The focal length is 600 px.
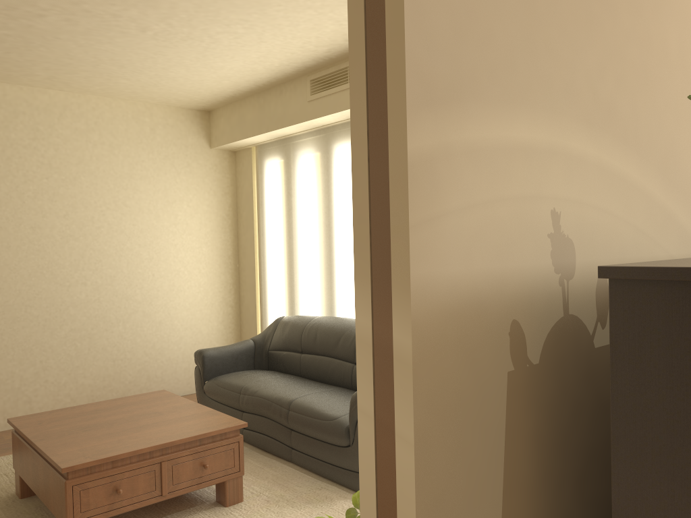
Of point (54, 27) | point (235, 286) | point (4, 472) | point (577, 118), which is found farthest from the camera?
point (235, 286)

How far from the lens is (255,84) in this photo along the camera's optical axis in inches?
213

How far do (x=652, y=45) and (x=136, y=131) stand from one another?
545cm

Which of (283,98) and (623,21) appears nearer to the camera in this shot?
(623,21)

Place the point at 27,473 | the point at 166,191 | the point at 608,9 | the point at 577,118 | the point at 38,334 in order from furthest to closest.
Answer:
the point at 166,191 > the point at 38,334 > the point at 27,473 > the point at 608,9 > the point at 577,118

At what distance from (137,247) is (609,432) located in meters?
5.45

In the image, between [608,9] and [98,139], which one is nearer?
[608,9]

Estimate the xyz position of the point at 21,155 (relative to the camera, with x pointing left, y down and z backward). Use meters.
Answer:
(2.85, -0.91, -5.25)

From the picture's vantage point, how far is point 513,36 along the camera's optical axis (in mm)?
927

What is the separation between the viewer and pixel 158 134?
6066mm

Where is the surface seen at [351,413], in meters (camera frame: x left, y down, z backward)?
(-0.04, 0.95, -3.67)

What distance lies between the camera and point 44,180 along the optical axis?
5377mm

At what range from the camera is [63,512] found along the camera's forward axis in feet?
9.73

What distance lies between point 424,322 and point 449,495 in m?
0.25

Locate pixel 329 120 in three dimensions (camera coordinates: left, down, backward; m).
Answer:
(0.14, -1.19, -5.12)

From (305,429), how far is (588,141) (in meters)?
3.31

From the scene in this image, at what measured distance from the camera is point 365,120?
832 millimetres

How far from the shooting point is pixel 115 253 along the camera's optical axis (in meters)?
5.79

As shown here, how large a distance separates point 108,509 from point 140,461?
27 cm

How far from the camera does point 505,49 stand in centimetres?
91

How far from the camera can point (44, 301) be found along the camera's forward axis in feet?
17.6

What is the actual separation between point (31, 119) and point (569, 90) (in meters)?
5.40

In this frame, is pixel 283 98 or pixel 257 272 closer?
pixel 283 98
